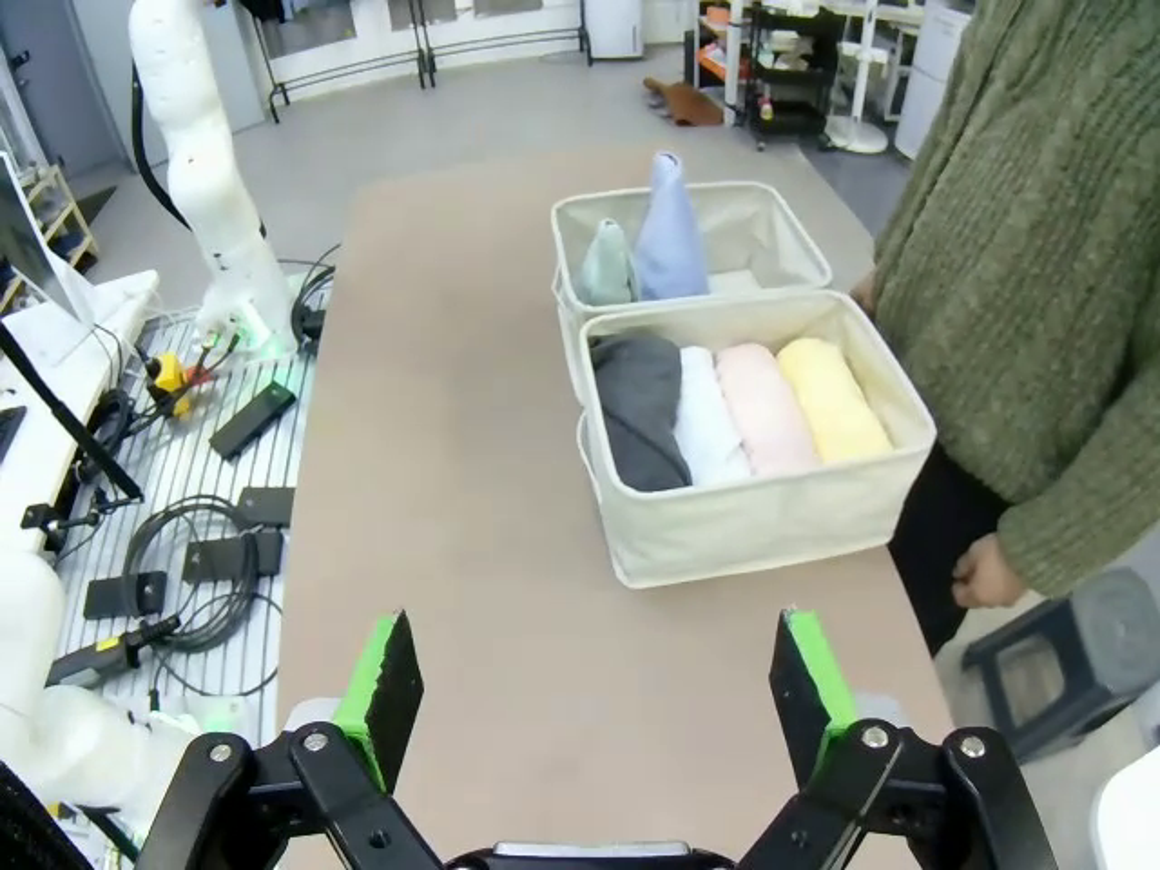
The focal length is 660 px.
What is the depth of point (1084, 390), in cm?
42.5
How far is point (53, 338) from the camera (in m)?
1.051
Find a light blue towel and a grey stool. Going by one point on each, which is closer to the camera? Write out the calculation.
Light blue towel: pixel (606, 281), depth ≈ 63.9 cm
Grey stool: pixel (1101, 629), depth ≈ 95.4 cm
Depths: 63.9 < 95.4
Answer: light blue towel
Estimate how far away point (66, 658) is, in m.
0.657
